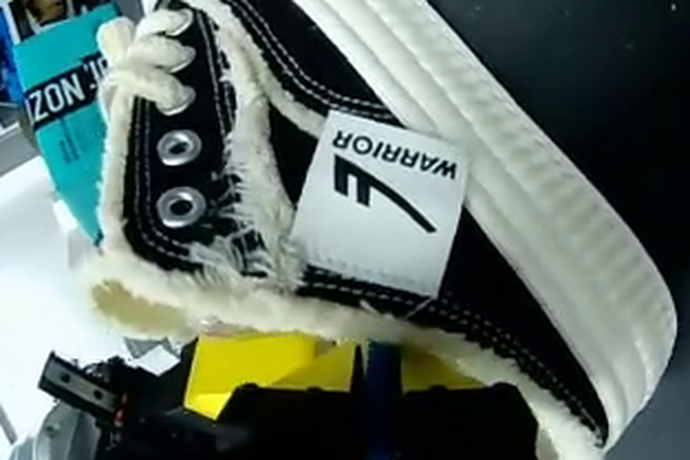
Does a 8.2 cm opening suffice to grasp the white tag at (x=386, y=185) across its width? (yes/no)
Yes.
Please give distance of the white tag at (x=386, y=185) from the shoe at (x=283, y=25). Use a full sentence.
The direct distance between the white tag at (x=386, y=185) and the shoe at (x=283, y=25) works out to 5.8 cm.
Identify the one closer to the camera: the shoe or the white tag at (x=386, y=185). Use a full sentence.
Looking at the shoe and the white tag at (x=386, y=185), what sits nearer the lens is the white tag.
